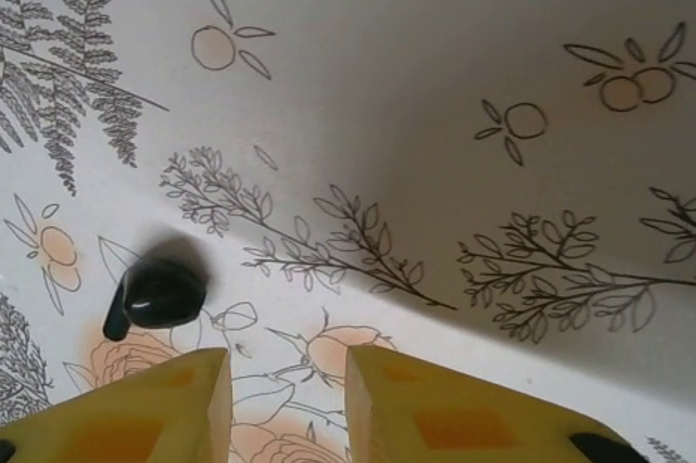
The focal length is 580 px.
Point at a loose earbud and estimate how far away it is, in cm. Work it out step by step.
Pixel: (155, 294)
Edge pixels: (142, 259), (158, 327)
Apparent size = √((158 - 142)² + (327 - 259)²) = 70 px
Physical size ≈ 1.4 cm
Distance = focal length · physical size / apparent size = 580 · 1.4 / 70 = 11.6 cm
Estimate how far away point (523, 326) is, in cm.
9.7
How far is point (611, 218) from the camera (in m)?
0.086
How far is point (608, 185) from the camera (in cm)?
8.4
